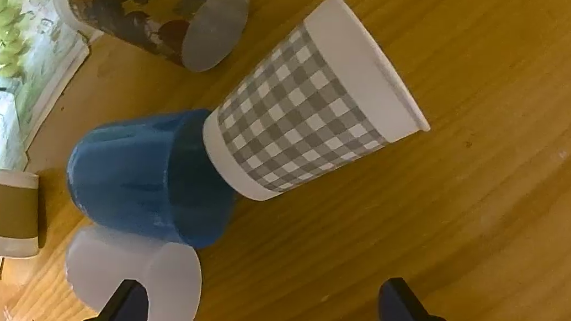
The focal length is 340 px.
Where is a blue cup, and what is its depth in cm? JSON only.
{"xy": [148, 182], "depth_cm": 15.4}
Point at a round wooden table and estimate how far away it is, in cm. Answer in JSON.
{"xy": [509, 78], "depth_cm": 13.5}
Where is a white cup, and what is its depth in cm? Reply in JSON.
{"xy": [175, 290], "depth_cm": 19.3}
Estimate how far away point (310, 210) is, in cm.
18.5
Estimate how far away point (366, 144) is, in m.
0.126
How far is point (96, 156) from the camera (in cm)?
17.4
